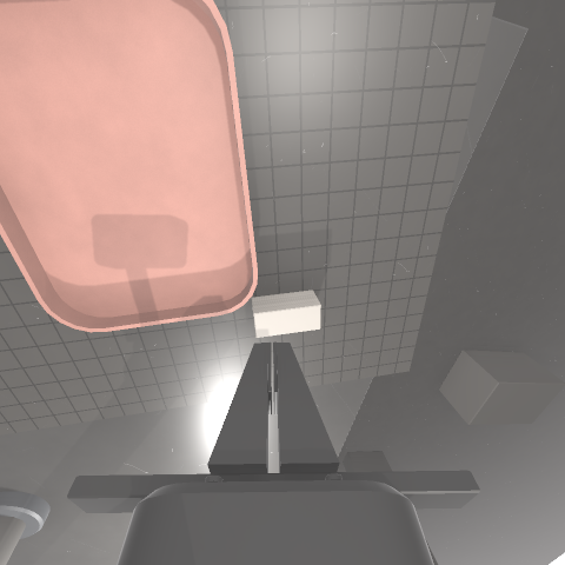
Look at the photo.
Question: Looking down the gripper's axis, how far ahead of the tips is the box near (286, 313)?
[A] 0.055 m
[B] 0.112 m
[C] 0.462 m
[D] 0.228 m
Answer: [B]

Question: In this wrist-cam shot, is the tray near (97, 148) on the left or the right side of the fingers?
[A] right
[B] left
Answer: [B]

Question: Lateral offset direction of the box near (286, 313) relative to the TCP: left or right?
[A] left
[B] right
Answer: [B]

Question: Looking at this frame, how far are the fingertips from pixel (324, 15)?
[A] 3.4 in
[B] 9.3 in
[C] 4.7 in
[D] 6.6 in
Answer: [B]

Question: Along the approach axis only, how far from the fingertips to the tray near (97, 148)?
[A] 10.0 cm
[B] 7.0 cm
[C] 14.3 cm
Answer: [C]

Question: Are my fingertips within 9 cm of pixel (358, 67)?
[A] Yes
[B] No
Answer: [B]

